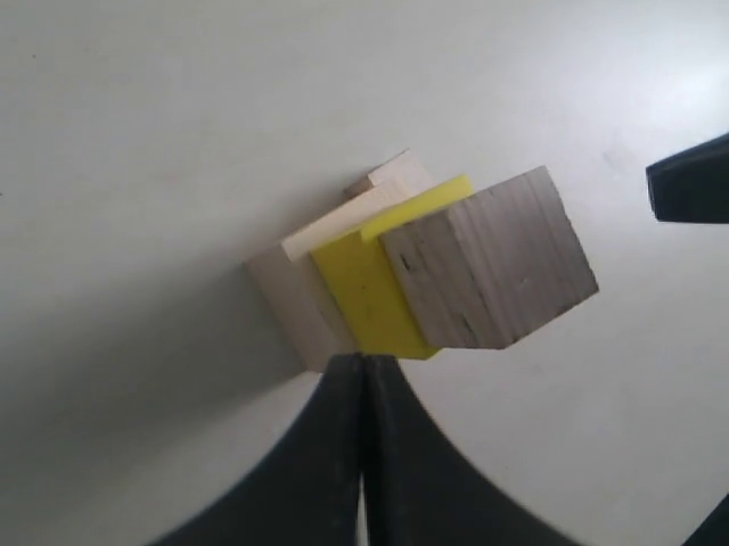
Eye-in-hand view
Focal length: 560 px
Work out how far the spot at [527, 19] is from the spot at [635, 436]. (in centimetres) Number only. 34.8
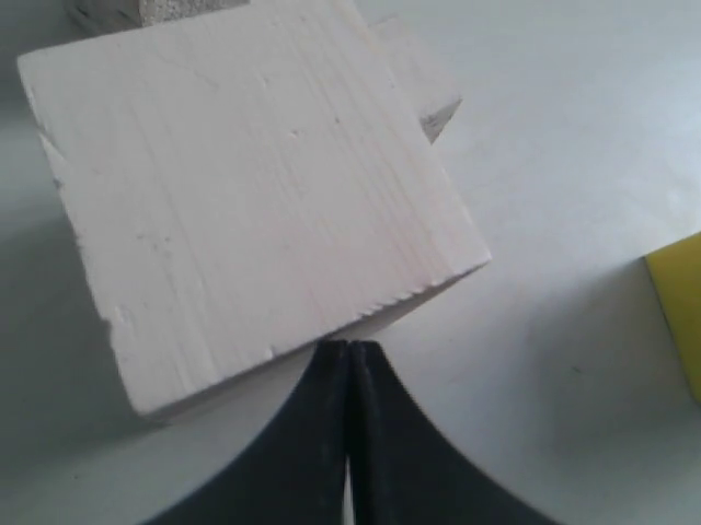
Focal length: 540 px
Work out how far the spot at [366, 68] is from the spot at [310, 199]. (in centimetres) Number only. 3.8
